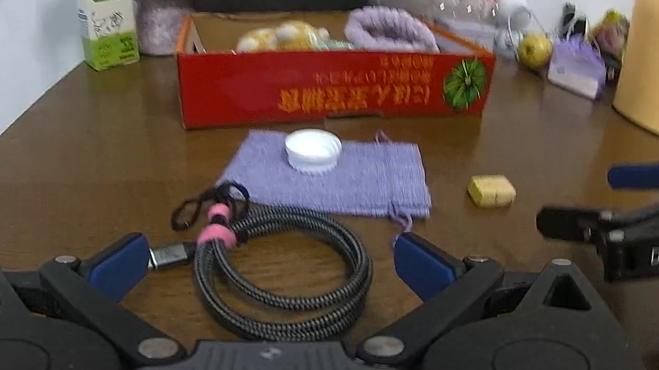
Would the purple knit pouch need a longer hook than the yellow plush toy to pull it in to the camera?
no
If the camera were focused on the yellow plush toy, would switching to the white bottle cap at [312, 151] mean focusing farther away?
no
From the camera's view, is it untrue that the white bottle cap at [312, 151] is not to the right of the small tan block at [490, 189]?
no
Which should a helper touch first if told to work through the objects from left to right in this photo, the purple knit pouch or the small tan block at [490, 189]?
the purple knit pouch
In pixel coordinates with the origin at the top-left and y increasing downward, which has the smaller y value: the yellow plush toy or the white bottle cap at [312, 151]?
the yellow plush toy
